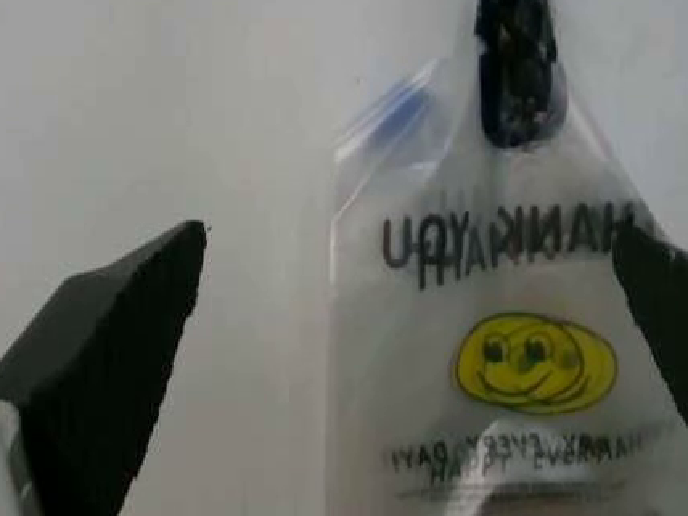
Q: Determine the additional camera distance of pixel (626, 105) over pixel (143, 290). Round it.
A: Approx. 37 cm.
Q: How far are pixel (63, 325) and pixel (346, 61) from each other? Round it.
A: Approx. 35 cm.
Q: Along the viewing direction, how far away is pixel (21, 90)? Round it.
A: Approx. 37 cm.
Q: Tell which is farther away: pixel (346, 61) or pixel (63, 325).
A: Pixel (346, 61).
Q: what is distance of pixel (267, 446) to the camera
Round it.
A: Approx. 45 cm.
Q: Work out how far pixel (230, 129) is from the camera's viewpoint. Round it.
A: Approx. 40 cm.
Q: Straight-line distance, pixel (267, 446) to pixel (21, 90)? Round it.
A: Approx. 28 cm.
